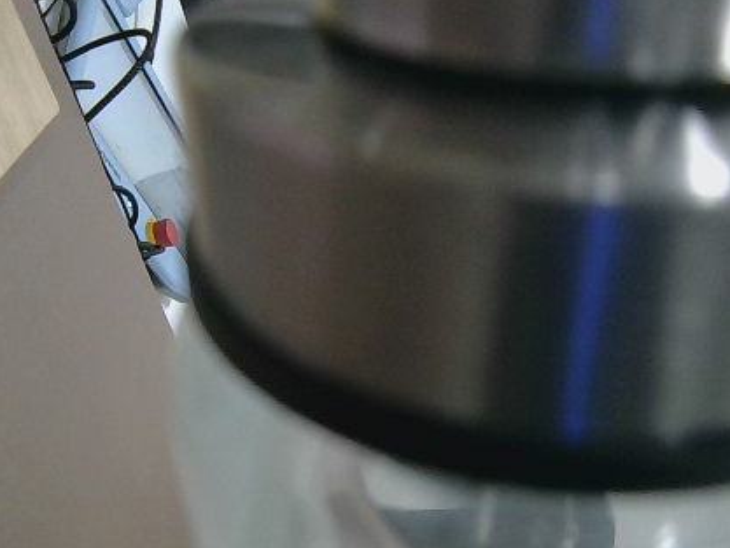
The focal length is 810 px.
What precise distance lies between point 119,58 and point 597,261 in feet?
2.161

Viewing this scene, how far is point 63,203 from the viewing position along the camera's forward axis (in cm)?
49.8

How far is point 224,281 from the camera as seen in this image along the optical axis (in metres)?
0.350

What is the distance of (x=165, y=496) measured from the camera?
1.824 ft

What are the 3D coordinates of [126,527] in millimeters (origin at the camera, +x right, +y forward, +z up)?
(-146, 493, -156)

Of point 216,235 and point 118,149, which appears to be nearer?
point 216,235

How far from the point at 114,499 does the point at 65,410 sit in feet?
0.231

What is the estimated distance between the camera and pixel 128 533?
494 millimetres

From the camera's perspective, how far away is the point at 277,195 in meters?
0.324

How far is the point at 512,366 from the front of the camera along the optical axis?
12.03 inches

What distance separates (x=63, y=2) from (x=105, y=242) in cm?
22.5

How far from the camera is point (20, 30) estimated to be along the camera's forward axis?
452 mm

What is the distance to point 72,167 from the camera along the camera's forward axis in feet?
1.700

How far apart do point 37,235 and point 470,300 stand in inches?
10.87

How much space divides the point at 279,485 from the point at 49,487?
137 millimetres

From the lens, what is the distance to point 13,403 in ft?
1.329

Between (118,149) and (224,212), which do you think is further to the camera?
(118,149)

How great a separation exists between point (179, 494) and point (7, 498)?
0.675 feet

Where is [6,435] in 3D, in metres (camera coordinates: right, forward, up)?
(-0.174, 0.393, -0.078)

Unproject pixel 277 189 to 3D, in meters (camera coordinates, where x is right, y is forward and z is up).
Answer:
(-0.035, 0.324, 0.033)
